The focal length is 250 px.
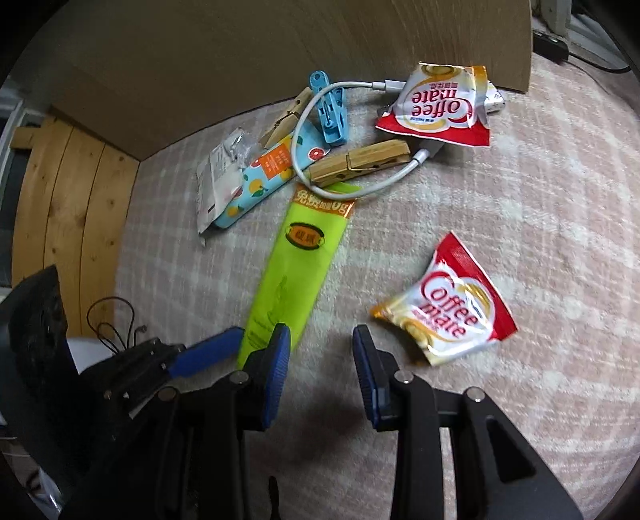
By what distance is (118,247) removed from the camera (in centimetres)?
33.7

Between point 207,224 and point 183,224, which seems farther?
point 183,224

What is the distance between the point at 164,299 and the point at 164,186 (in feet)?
0.493

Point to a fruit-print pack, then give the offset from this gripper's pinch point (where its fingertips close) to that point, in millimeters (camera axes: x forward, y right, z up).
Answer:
(264,176), offset (32, -41, 99)

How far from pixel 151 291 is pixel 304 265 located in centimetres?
24.1

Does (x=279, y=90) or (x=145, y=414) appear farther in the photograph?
(x=279, y=90)

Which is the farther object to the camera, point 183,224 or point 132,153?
point 132,153

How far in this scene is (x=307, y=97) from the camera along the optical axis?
151 millimetres

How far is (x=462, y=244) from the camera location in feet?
0.347

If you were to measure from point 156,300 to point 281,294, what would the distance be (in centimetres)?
20.6

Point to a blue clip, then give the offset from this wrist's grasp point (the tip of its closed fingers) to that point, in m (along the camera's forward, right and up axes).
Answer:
[330,114], offset (0.007, 0.005, 0.134)

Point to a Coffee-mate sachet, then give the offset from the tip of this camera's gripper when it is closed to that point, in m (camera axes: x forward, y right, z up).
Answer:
(448, 304), offset (-0.020, 0.062, 0.017)

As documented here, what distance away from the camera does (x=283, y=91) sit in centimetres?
16.4

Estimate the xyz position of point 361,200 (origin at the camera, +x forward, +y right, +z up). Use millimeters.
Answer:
(139, 24, 39)

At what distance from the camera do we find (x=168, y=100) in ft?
0.577

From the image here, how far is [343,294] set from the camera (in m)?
0.142

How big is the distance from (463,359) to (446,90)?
0.481 feet

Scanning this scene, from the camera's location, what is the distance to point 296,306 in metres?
0.146

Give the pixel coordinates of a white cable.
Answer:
[360, 192]

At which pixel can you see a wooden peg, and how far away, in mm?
[360,162], 128 mm

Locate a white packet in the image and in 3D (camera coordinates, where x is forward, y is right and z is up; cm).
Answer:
(218, 188), at (16.7, -7.7, 5.8)

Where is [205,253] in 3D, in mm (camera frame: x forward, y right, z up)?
(207, -106, 12)

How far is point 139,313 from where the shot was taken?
28.2cm
